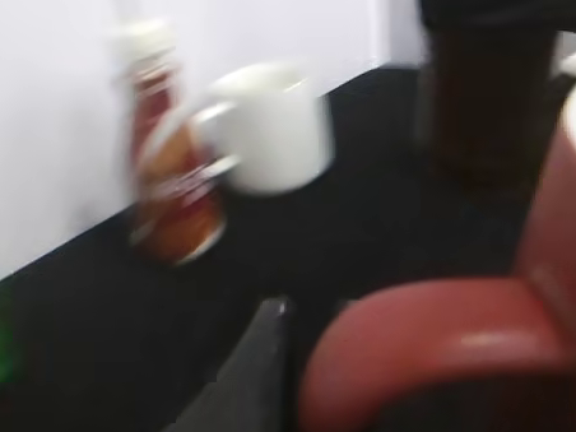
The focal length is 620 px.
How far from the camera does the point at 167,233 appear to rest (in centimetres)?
42.7

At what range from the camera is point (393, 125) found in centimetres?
64.1

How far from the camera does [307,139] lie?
52.7 centimetres

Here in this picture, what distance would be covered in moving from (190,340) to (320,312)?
0.251 feet

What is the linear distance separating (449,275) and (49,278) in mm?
269

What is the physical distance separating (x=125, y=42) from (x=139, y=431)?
228 millimetres

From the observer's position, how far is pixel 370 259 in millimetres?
420

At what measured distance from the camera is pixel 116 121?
1.679 feet

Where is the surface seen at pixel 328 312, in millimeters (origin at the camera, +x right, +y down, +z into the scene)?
(24, 57, 373)

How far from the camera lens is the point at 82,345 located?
371 millimetres

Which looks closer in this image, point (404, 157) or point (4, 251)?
point (4, 251)

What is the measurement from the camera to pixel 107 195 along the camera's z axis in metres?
0.52

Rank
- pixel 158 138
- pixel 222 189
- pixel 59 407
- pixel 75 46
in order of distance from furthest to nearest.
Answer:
1. pixel 222 189
2. pixel 75 46
3. pixel 158 138
4. pixel 59 407

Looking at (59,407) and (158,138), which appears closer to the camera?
(59,407)

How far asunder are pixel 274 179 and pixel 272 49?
0.21 m

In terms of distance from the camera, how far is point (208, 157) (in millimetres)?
607

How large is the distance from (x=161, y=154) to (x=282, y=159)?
0.13m

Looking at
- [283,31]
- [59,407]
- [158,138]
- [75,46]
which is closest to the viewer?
[59,407]

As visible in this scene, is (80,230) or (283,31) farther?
(283,31)

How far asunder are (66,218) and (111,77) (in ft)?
0.38

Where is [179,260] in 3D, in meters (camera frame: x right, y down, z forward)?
(-0.075, 0.031, 0.437)

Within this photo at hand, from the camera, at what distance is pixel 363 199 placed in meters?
0.50

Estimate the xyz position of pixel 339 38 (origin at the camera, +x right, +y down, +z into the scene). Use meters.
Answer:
(0.065, -0.222, 0.774)
